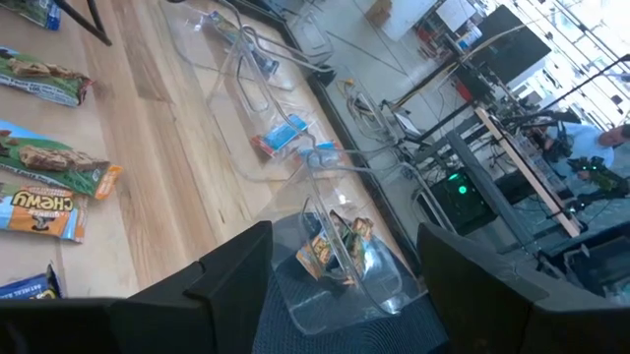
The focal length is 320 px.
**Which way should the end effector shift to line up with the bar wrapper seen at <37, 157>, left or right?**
left

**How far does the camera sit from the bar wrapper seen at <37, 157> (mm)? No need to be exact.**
236 mm

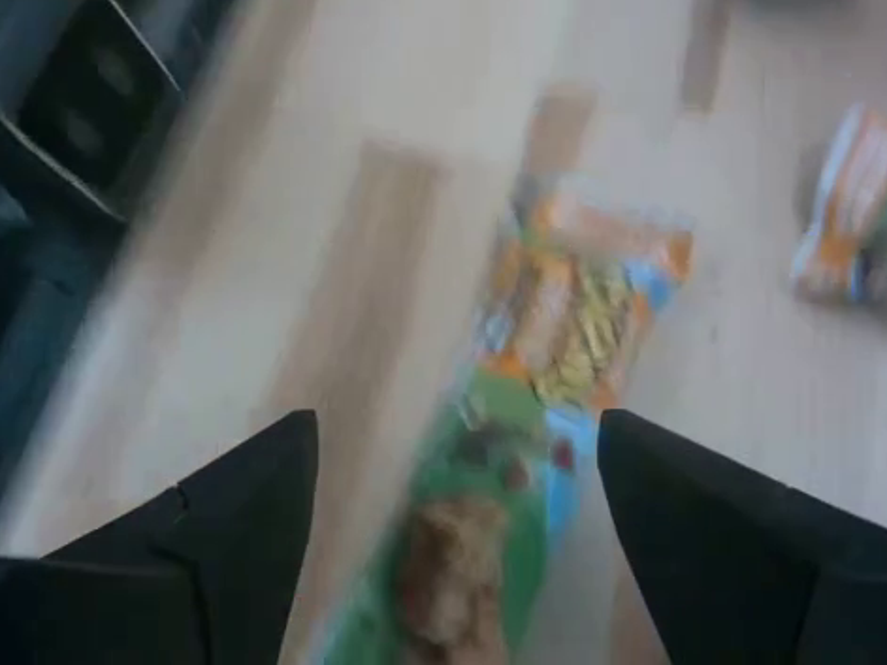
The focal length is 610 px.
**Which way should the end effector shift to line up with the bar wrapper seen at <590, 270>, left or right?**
right

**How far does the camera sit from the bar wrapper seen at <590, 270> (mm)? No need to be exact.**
135 mm

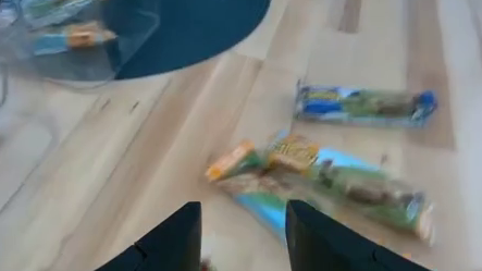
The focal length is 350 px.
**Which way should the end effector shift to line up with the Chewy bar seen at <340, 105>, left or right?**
right

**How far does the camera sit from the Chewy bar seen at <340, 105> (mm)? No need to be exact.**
299 mm

